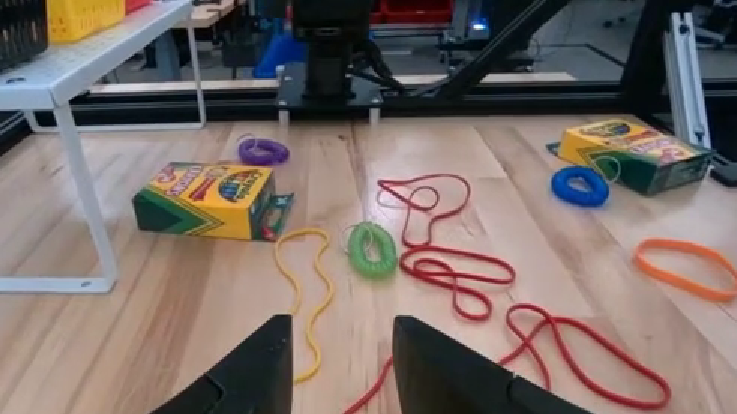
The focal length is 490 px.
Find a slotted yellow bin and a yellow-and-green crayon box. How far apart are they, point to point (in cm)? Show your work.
Slotted yellow bin: at (75, 21), depth ~ 32.8 cm
Yellow-and-green crayon box: at (204, 200), depth ~ 37.2 cm
Difference in the image plane ~ 14.2 cm
Depth difference = 37.2 - 32.8 = 4.4 cm
Distance = sqrt(difference in the image plane**2 + depth difference**2) = sqrt(14.2**2 + 4.4**2) = 14.9 cm
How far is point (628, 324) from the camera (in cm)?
28.4
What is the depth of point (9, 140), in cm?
54.9
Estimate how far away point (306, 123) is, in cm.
58.1
